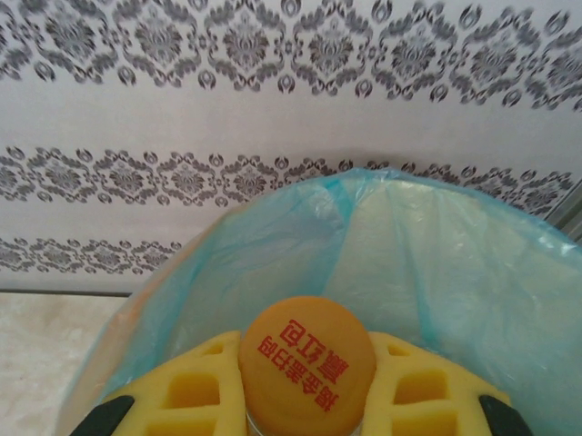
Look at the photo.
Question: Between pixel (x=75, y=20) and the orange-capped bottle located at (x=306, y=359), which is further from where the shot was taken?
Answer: Between the orange-capped bottle located at (x=306, y=359) and pixel (x=75, y=20), the more distant from the lens is pixel (x=75, y=20).

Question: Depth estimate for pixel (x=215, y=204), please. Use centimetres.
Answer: By my estimate, pixel (x=215, y=204) is 37.3 cm from the camera.

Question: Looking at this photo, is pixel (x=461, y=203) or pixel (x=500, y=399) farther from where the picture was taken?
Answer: For pixel (x=461, y=203) versus pixel (x=500, y=399), the deeper object is pixel (x=461, y=203).

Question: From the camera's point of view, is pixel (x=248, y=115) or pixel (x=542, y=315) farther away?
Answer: Out of pixel (x=542, y=315) and pixel (x=248, y=115), the one further from the camera is pixel (x=248, y=115).

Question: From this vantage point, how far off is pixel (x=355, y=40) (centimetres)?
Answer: Relative to the camera, pixel (x=355, y=40) sits at a depth of 24.7 cm.

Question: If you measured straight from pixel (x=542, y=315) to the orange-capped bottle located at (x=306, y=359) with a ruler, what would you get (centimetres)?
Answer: The 3D distance between pixel (x=542, y=315) and the orange-capped bottle located at (x=306, y=359) comes to 21.1 cm.

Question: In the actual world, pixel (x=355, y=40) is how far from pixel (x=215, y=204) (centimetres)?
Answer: The straight-line distance between pixel (x=355, y=40) and pixel (x=215, y=204) is 20.6 cm.

